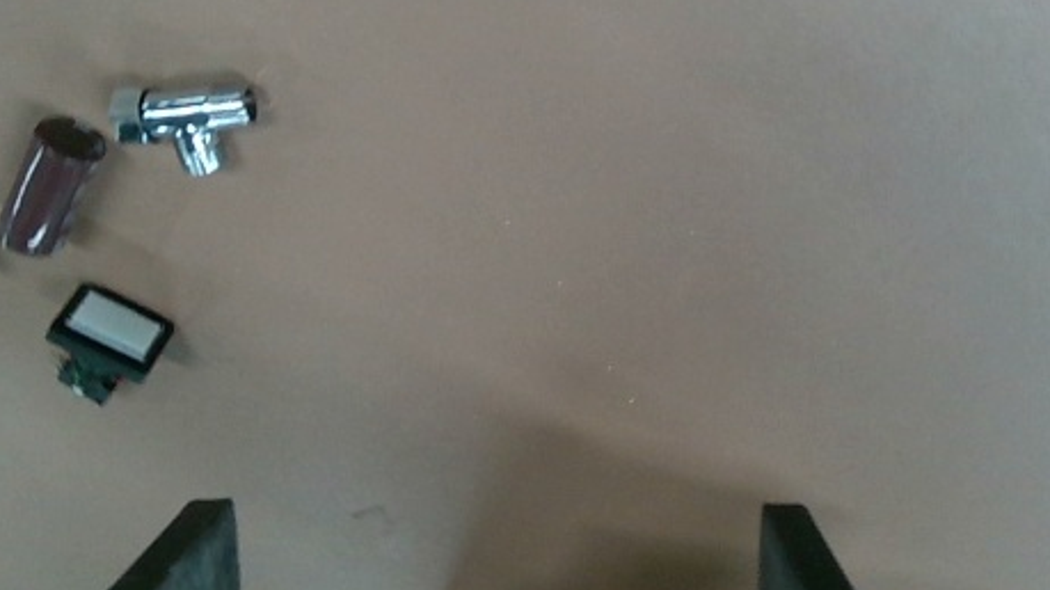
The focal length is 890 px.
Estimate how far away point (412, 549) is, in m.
0.535
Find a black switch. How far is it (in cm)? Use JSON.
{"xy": [110, 337], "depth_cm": 42.5}
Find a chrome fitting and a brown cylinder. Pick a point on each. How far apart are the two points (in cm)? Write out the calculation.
Chrome fitting: pixel (191, 117), depth ≈ 37.7 cm
Brown cylinder: pixel (46, 186), depth ≈ 38.5 cm
Difference across the image ≈ 7.3 cm
Depth difference = 38.5 - 37.7 = 0.8 cm
Total distance = √(difference across the image² + depth difference²) = √(7.3² + 0.8²) = 7.3 cm
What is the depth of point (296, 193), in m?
0.412
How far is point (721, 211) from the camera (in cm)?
41.7
